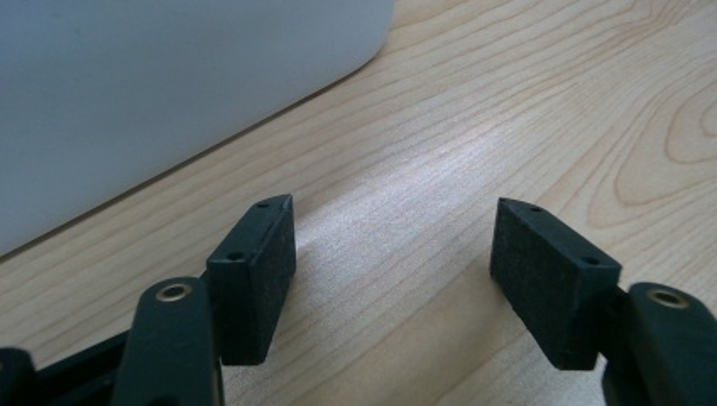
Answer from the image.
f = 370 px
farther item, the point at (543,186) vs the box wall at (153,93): The point at (543,186)
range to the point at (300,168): 4.9 inches
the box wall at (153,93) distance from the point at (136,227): 1.7 inches
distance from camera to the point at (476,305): 4.0 inches
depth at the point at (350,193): 4.7 inches
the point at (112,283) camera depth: 4.1 inches
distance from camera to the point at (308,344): 3.8 inches
